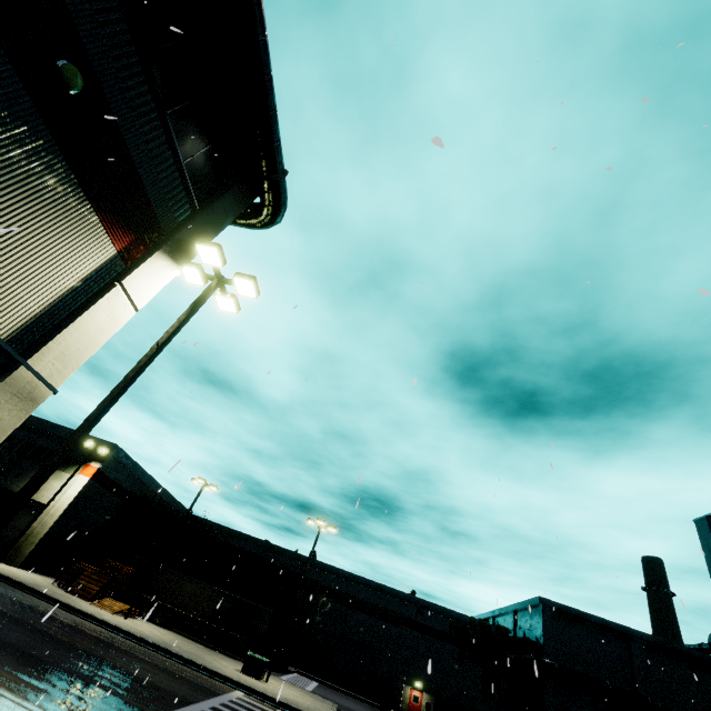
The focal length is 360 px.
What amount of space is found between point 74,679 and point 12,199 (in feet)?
45.3

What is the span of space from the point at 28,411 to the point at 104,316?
2.37 m

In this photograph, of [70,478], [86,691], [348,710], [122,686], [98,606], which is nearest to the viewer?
[86,691]

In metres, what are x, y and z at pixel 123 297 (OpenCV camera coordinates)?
(-5.45, -1.37, 8.37)

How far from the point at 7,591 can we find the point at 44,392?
21.6 metres

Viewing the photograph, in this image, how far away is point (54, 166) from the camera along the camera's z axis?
6.51 metres

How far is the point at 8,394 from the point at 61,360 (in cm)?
106

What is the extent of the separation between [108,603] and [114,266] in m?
28.7

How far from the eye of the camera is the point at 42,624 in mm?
15648

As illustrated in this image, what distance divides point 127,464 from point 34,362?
117 ft

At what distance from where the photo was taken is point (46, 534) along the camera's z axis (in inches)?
1157

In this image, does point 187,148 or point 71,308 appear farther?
point 187,148

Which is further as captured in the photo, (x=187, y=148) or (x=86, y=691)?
(x=86, y=691)

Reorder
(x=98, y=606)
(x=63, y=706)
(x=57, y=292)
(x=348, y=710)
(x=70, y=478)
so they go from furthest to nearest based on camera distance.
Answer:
(x=70, y=478)
(x=348, y=710)
(x=98, y=606)
(x=63, y=706)
(x=57, y=292)

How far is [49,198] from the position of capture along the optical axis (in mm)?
6547

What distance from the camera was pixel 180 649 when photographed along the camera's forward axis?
21.8 metres

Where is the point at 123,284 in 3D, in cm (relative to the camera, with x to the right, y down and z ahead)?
(-540, -164, 829)

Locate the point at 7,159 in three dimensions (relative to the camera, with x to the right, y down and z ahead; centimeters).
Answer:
(-569, -321, 581)

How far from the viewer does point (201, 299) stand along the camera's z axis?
9.95m

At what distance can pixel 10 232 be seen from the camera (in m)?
6.10

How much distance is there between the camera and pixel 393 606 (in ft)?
147

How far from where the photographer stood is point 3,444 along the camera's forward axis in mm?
34438

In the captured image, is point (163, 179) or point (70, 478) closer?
point (163, 179)
